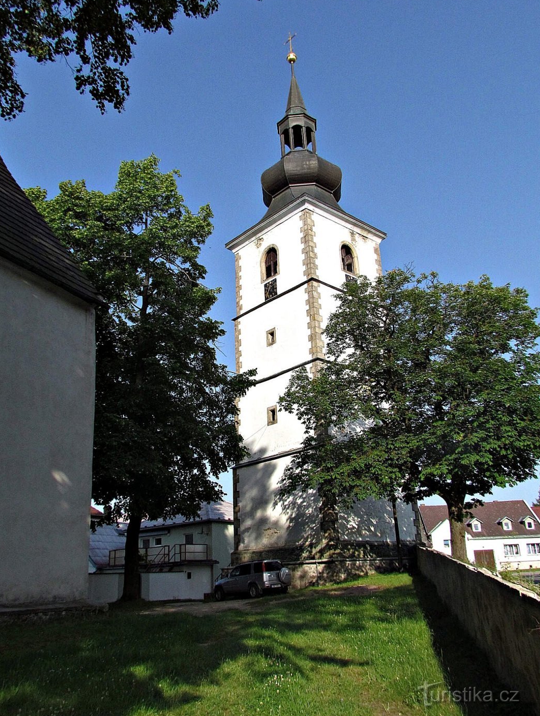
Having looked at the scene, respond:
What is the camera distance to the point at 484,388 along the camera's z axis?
17796 mm

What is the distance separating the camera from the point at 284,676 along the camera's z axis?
6.66m

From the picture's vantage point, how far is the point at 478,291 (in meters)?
19.5

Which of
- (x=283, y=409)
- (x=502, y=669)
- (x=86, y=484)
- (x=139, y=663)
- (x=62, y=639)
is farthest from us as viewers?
(x=283, y=409)

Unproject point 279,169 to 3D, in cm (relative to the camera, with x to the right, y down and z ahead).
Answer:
(51, -1014, 3158)

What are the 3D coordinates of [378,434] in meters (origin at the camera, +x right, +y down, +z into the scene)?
(3.63, 2.55, 19.36)

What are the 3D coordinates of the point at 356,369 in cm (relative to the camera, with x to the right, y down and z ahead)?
(308, 42, 2073)

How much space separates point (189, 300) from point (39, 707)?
14.2m

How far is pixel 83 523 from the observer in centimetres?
1244

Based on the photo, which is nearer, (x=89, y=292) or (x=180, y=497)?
(x=89, y=292)

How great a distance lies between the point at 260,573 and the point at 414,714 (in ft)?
47.6

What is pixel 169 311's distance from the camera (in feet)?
59.2

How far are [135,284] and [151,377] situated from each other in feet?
9.59

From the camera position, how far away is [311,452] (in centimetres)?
2079

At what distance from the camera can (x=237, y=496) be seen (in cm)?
2598

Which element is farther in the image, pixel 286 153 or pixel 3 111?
pixel 286 153

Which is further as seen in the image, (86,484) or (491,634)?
(86,484)

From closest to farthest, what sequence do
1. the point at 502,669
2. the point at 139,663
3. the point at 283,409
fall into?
the point at 502,669 → the point at 139,663 → the point at 283,409

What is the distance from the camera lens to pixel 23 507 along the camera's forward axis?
11.2 m

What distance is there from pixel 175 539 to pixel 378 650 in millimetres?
28662

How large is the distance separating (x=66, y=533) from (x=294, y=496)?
42.6ft

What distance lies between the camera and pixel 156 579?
84.2 feet

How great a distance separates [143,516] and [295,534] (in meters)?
7.91
